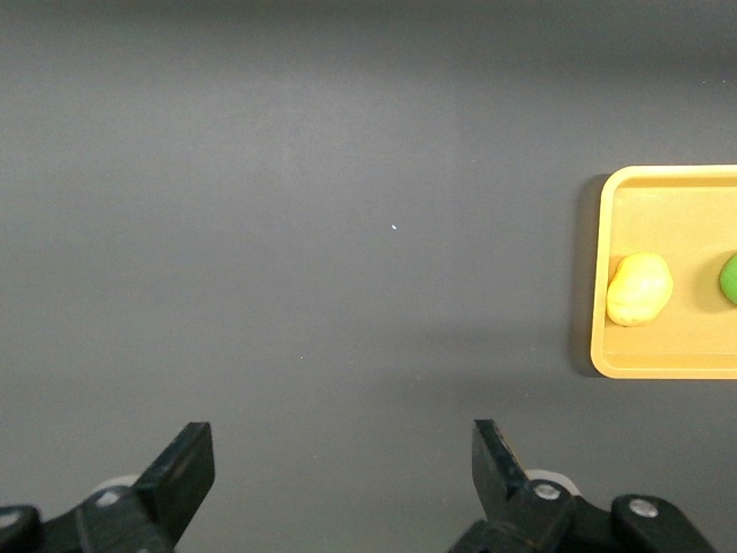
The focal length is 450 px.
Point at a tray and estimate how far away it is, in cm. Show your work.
Position in the image: (671, 212)
Endpoints: (663, 167), (663, 377)
Size in the image = 377 - 167 = 210 px
Physical size ≈ 26.1 cm
Depth = focal length × physical size / size in the image = 450 × 26.1 / 210 = 55.9 cm
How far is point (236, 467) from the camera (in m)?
0.634
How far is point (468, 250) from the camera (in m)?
0.576
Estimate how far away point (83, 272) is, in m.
0.602
